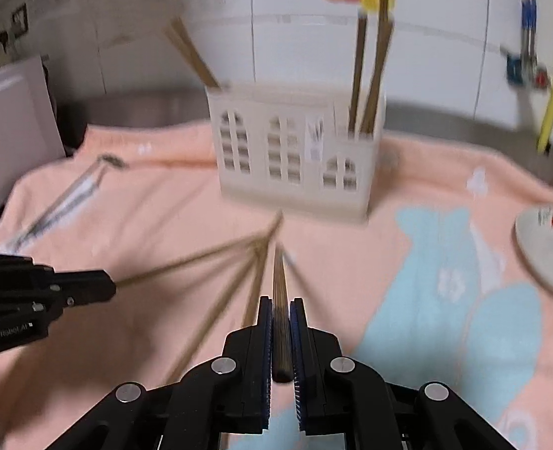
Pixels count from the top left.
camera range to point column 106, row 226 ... 34.9 centimeters
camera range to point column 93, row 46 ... 45.0 centimeters
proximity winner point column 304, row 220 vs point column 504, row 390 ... point column 504, row 390
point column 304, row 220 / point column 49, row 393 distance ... 32.2 centimeters
